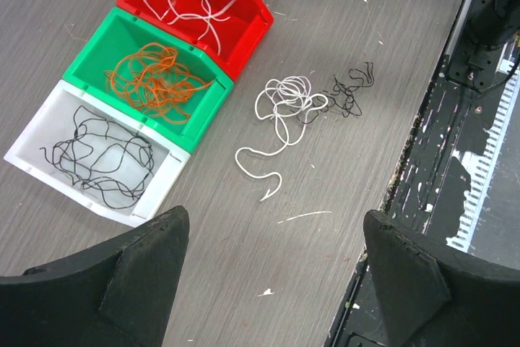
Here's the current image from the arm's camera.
1. which way do i move the gripper sideways to get away from the red bin seen at column 243, row 23?
A) left B) right
B)
2. is the white bin seen at column 51, row 128 close enough for the fingertips if they can only reach 20cm?
A) No B) Yes
A)
3. In the direction the gripper is pointing, would moving 50cm take the fingertips beyond the red bin seen at column 243, row 23?
A) Yes B) No
A)
4. Relative to the photo, should the red bin seen at column 243, row 23 be pushed down or up so it arrives at the white bin seen at column 51, row 128?
A) down B) up
A)
